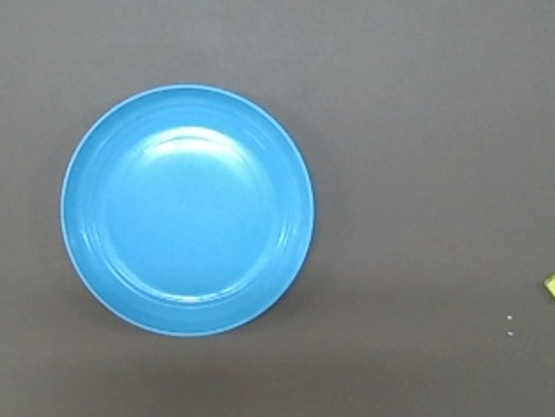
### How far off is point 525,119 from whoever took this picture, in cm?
Roughly 56.4 centimeters from the viewpoint.

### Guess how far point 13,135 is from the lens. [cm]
54.0 centimeters.

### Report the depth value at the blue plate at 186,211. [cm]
Its depth is about 54.8 centimeters.

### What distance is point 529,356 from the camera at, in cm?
Estimated at 58.2 centimeters.

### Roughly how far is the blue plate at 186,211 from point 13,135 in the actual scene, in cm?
Roughly 15.4 centimeters.

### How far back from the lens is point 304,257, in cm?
Roughly 54.0 centimeters from the viewpoint.

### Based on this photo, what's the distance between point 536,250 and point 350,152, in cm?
Best guess: 17.1 centimeters.

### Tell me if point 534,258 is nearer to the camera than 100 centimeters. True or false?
True

